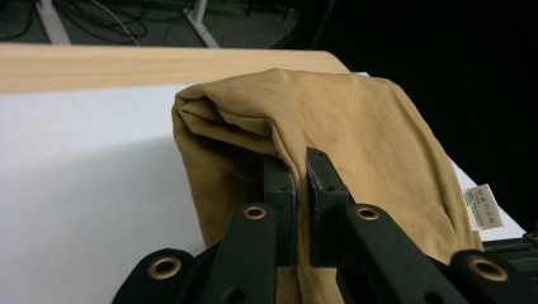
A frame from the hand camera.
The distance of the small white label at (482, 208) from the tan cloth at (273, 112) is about 6.0 inches.
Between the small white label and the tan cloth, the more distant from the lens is the small white label.
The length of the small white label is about 1.0 inches.
